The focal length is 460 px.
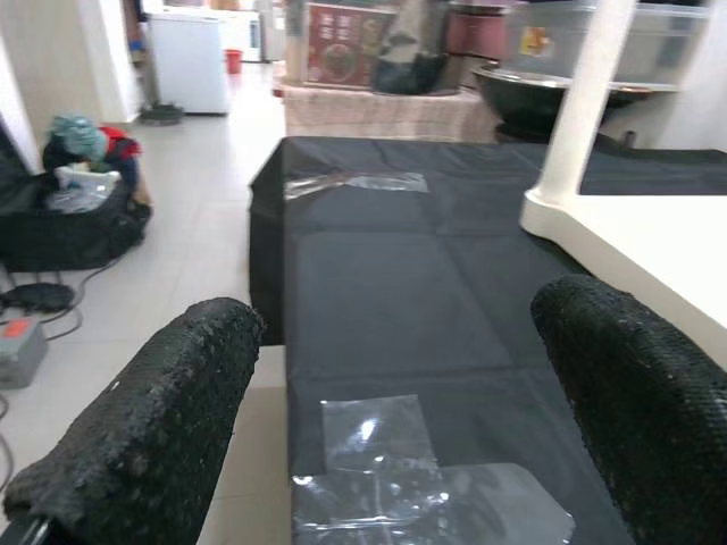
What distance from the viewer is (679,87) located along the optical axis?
2.943 feet

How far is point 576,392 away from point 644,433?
19 millimetres

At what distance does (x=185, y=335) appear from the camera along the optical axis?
3.06 inches

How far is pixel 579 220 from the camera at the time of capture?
410 millimetres

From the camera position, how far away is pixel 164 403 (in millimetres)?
64

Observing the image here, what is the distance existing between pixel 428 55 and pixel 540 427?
107.5 centimetres

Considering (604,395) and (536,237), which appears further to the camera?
(536,237)

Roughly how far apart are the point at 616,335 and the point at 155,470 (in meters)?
0.072

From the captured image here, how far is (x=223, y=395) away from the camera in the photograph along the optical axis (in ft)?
0.268

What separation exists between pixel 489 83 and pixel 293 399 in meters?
0.883

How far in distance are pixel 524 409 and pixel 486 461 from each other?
0.149ft

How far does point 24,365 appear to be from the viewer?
1.139 meters

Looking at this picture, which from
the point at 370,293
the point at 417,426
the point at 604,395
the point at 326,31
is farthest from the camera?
the point at 326,31

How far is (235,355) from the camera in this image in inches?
3.48

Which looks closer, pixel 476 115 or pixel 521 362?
pixel 521 362

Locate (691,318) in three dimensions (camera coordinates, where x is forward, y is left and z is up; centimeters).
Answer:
(30.0, -21.3, -3.3)

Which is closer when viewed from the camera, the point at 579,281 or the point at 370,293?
the point at 579,281

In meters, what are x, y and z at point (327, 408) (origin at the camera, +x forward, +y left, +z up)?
(0.256, 0.021, -0.077)

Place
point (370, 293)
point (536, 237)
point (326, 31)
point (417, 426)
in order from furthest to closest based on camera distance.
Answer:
point (326, 31)
point (536, 237)
point (370, 293)
point (417, 426)

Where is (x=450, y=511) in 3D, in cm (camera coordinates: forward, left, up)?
(20.9, -3.9, -11.1)

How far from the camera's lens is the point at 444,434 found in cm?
24.5

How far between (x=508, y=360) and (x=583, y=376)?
0.223m

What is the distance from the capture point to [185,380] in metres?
0.069
